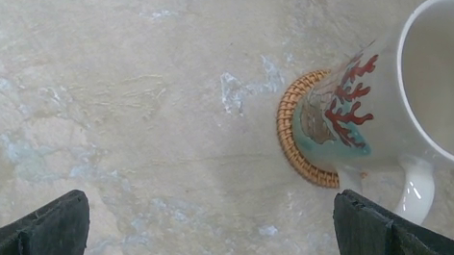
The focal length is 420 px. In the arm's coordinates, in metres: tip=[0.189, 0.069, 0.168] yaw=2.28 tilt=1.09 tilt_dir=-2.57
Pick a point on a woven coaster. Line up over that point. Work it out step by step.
Woven coaster: at (319, 177)
Where the gripper would land: (159, 215)
Offset right in the picture ≈ 0.128 m
Offset up in the picture ≈ 0.031 m
Picture right, in the arm's axes = (cos(yaw), sin(yaw)) = (cos(2.28), sin(2.28)) = (-0.651, 0.759)
Picture up, in the arm's axes = (-sin(yaw), cos(yaw)) = (-0.759, -0.651)
Move = offset right × picture right + offset up × picture up = 0.128 × (-0.651, 0.759) + 0.031 × (-0.759, -0.651) = (-0.107, 0.077) m
Goal = tip + move = (0.189, 0.069) + (-0.107, 0.077) = (0.082, 0.146) m
Length of the move = √((-0.107)² + 0.077²) = 0.132 m
Already lined up (within 0.02 m)? 0.132 ≥ 0.02, so no
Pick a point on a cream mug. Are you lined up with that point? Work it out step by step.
Cream mug: at (424, 106)
Where the gripper would land: (159, 215)
Offset right in the picture ≈ 0.173 m
Offset up in the picture ≈ 0.072 m
Picture right, in the arm's axes = (cos(yaw), sin(yaw)) = (cos(2.28), sin(2.28)) = (-0.651, 0.759)
Picture up, in the arm's axes = (-sin(yaw), cos(yaw)) = (-0.759, -0.651)
Move = offset right × picture right + offset up × picture up = 0.173 × (-0.651, 0.759) + 0.072 × (-0.759, -0.651) = (-0.167, 0.084) m
Goal = tip + move = (0.189, 0.069) + (-0.167, 0.084) = (0.022, 0.153) m
Length of the move = √((-0.167)² + 0.084²) = 0.187 m
Lined up (within 0.02 m)? 0.187 ≥ 0.02, so no
